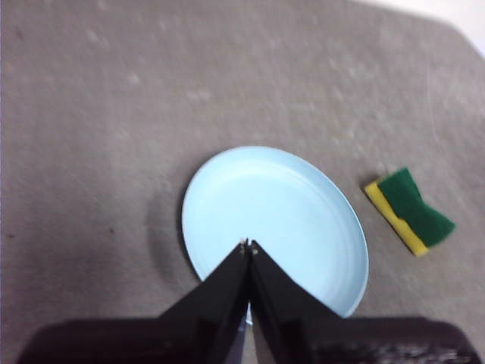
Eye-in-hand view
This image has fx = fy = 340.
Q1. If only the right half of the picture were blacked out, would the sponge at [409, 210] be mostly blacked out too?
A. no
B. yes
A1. B. yes

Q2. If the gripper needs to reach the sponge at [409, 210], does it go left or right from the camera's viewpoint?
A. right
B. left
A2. A. right

